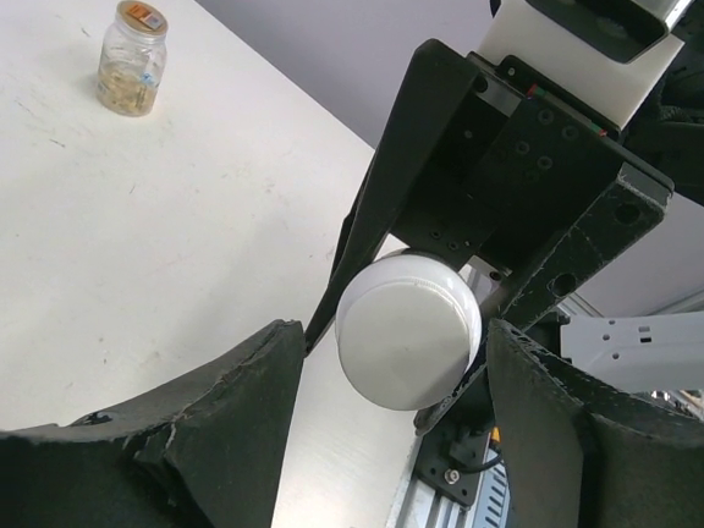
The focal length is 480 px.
Guess the length of the vial at pixel (131, 65). In centimetres, please.
Answer: 10.2
please estimate depth for the vial at pixel (131, 65)
In centimetres, please.
Answer: 41.9
